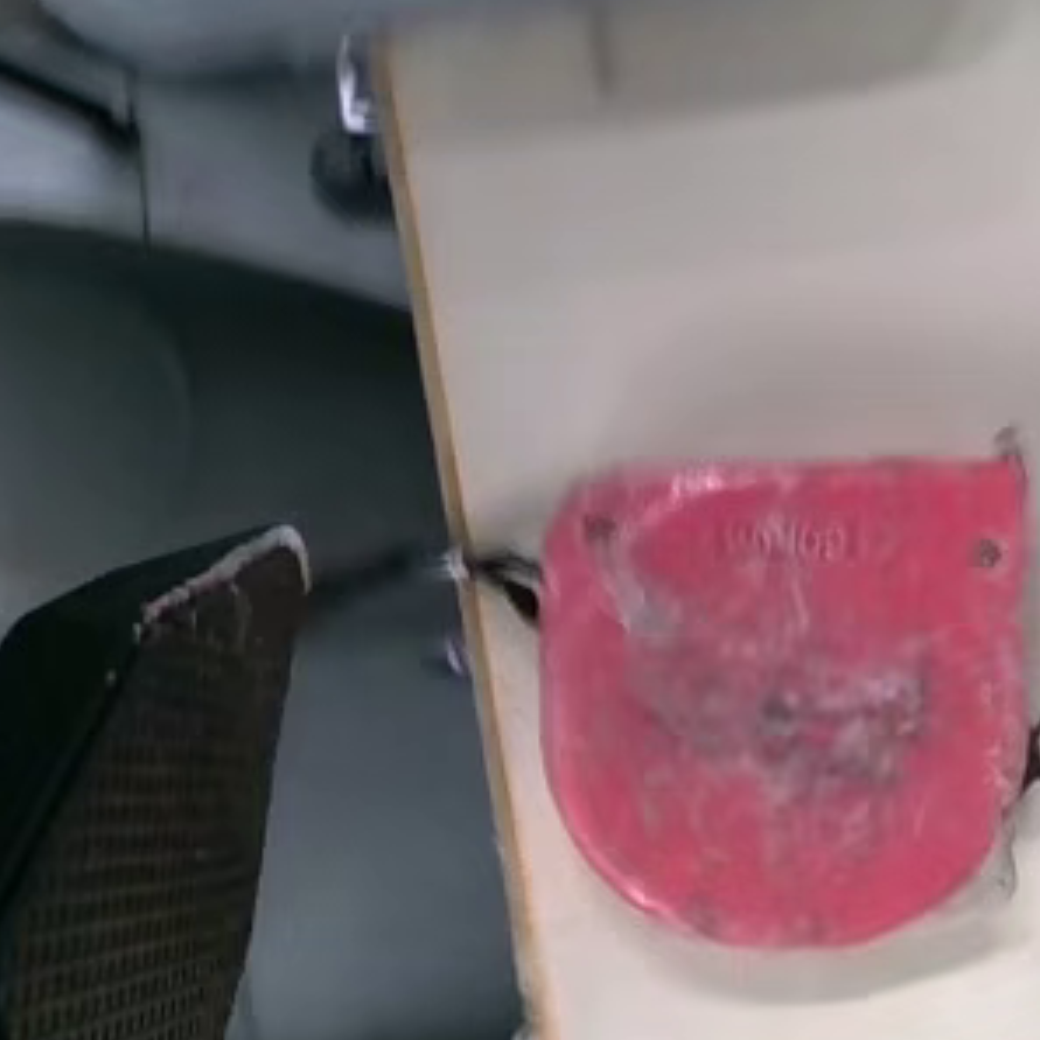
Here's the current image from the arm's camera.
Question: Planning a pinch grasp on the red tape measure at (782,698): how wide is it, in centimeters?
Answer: Best guess: 5.6 cm.

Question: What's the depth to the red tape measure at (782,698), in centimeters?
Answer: Around 16.0 cm.

